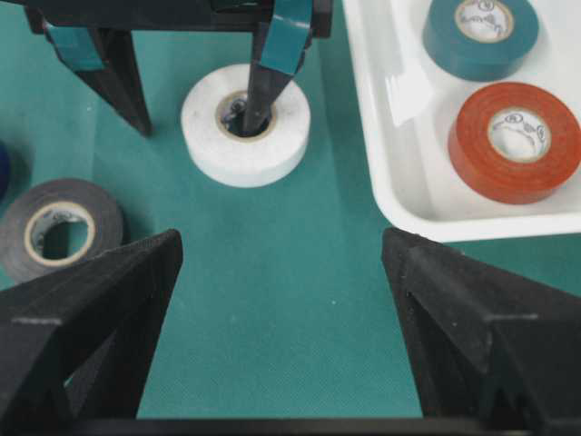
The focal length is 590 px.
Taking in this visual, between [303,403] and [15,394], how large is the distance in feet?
0.769

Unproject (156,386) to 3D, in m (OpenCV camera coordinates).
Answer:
(-0.066, 0.081, 0.300)

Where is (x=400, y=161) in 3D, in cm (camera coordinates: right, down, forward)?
(6.8, -3.9, 35.2)

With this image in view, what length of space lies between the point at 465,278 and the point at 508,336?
0.085ft

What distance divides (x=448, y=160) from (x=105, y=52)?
202 mm

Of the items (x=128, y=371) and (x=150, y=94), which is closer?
(x=128, y=371)

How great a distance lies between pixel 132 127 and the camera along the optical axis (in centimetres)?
36.2

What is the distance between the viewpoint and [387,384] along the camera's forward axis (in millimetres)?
302

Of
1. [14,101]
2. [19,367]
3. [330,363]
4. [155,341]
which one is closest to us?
[19,367]

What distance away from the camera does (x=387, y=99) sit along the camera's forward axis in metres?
0.369

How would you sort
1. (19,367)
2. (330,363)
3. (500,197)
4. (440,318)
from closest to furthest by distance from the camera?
1. (19,367)
2. (440,318)
3. (330,363)
4. (500,197)

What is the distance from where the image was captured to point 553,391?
7.8cm

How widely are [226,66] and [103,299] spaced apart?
279 mm

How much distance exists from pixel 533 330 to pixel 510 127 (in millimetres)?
297

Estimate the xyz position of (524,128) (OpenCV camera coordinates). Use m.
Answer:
(0.142, -0.059, 0.352)

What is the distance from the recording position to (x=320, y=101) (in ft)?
1.220

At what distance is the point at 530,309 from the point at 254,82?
22.7 centimetres

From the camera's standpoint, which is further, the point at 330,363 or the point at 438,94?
the point at 438,94

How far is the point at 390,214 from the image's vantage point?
29.7 cm

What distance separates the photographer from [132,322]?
5.13 inches

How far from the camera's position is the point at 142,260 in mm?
126

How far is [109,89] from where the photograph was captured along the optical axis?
12.00 inches

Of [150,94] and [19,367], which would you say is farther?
[150,94]
